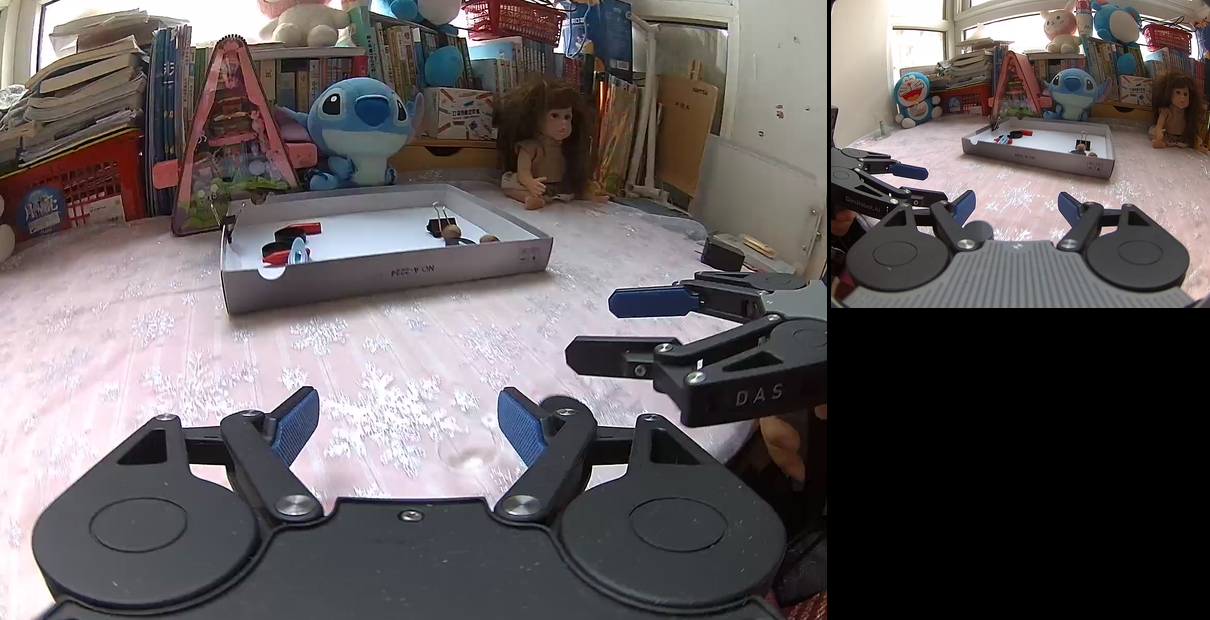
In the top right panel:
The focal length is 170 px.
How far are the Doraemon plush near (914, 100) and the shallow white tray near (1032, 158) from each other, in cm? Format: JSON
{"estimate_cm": 62.4}
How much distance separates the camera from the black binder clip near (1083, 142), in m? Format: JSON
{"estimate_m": 0.375}
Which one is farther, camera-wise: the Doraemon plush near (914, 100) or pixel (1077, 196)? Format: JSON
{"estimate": "Doraemon plush near (914, 100)"}
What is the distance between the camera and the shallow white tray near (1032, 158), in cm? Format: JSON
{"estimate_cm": 30.6}
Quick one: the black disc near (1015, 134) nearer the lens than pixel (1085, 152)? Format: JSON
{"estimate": false}
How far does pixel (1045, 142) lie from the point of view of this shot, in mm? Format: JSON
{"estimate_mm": 416}
